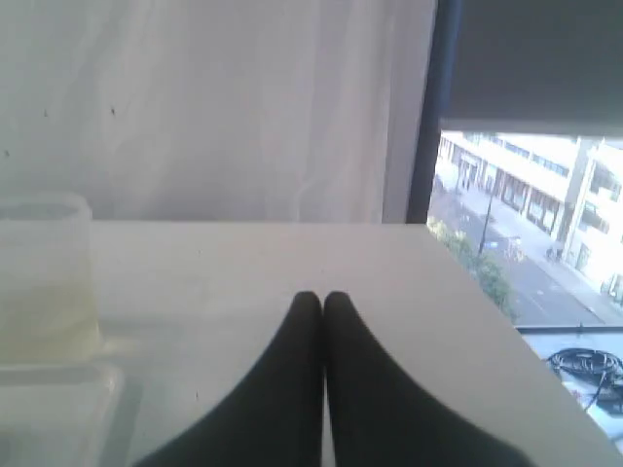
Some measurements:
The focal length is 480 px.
Q: The surface at (54, 207) or the surface at (62, 112), farther from camera?
A: The surface at (62, 112) is further away.
Q: Please identify which of the surface at (344, 307) and the surface at (151, 262) is nearest the camera.
A: Going with the surface at (344, 307).
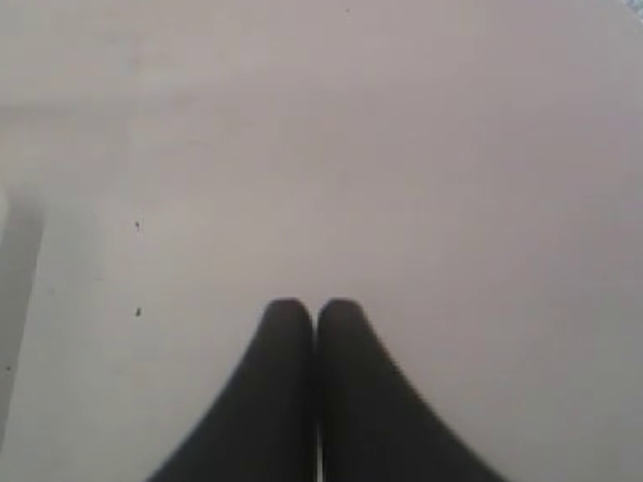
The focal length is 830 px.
Q: The surface at (521, 343) or the surface at (404, 153), farther from camera?
A: The surface at (404, 153) is further away.
